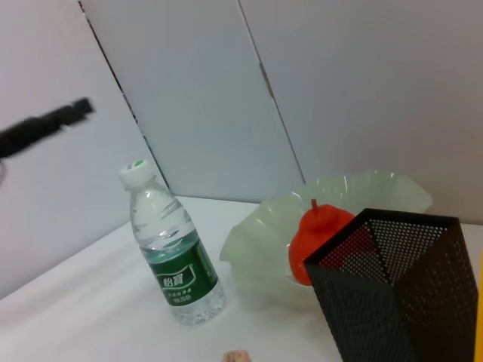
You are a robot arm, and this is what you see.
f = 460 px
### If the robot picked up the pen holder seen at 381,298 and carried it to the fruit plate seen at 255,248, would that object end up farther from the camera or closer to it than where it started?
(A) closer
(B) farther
(B) farther

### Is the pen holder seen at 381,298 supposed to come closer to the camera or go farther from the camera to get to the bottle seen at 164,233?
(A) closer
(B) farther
(B) farther

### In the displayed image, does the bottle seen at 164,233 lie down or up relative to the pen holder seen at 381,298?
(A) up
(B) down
(A) up

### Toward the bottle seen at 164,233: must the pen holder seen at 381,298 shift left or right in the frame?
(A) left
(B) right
(A) left

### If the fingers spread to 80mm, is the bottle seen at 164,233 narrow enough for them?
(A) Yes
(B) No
(A) Yes

